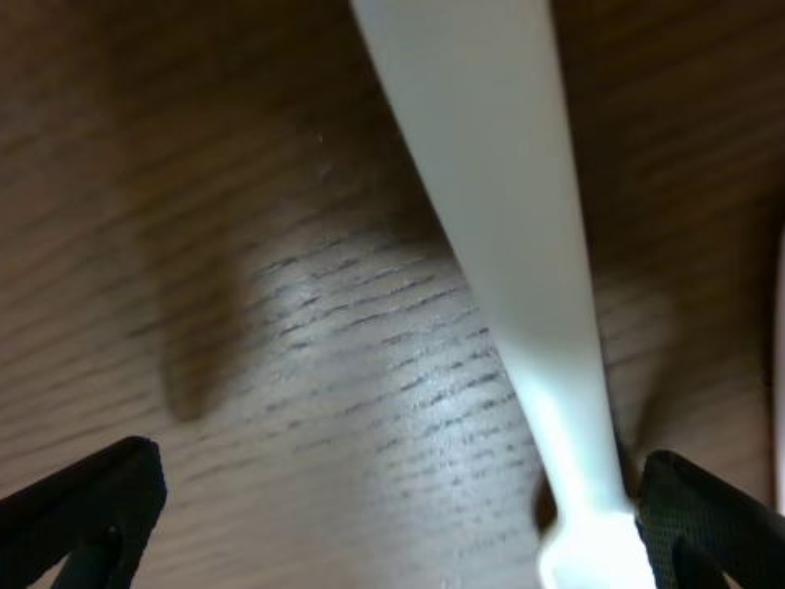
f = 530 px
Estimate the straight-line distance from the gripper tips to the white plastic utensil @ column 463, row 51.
about 72 millimeters
